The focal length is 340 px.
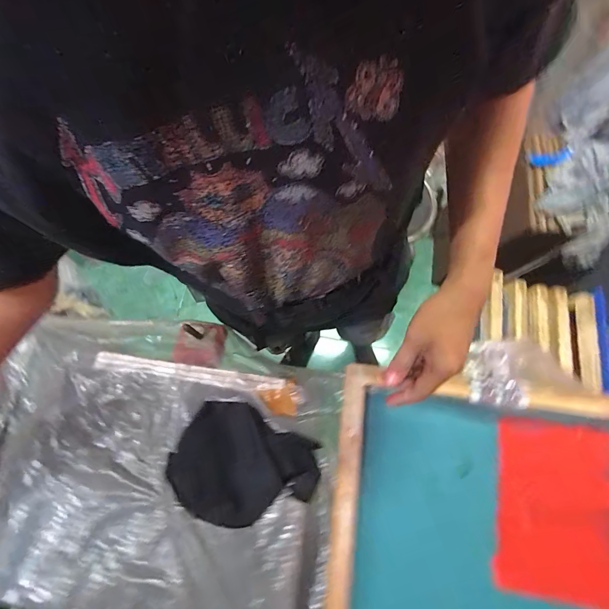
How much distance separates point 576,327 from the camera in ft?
3.480

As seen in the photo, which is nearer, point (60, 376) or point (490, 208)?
point (490, 208)

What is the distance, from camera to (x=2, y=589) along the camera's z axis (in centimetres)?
48.8

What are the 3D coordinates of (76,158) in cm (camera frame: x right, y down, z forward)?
(-13.5, -8.7, 20.4)

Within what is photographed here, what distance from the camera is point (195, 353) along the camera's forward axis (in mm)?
596

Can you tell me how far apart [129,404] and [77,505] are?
0.519 feet

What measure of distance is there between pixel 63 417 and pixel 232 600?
1.241ft

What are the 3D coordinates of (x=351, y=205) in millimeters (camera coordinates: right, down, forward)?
(34, -72, 248)

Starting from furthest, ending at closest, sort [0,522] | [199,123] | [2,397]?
1. [2,397]
2. [0,522]
3. [199,123]

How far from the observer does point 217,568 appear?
48.6 centimetres

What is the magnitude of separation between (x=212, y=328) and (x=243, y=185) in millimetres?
427

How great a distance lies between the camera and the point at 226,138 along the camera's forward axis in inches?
7.81

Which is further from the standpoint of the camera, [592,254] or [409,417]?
[592,254]

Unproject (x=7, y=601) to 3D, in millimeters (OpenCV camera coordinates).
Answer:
(-418, 417, 482)

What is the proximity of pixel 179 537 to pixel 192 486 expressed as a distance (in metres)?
0.068

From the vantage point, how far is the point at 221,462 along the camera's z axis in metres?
0.528

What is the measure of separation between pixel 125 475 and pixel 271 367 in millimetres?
279

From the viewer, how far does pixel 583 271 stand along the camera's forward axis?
1.087 meters

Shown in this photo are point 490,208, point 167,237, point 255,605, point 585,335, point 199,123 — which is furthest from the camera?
point 585,335

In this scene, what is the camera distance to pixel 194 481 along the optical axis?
0.520 m

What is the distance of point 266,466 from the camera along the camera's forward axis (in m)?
0.530

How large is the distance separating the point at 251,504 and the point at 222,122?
1.677 feet

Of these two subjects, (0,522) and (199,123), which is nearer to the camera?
(199,123)
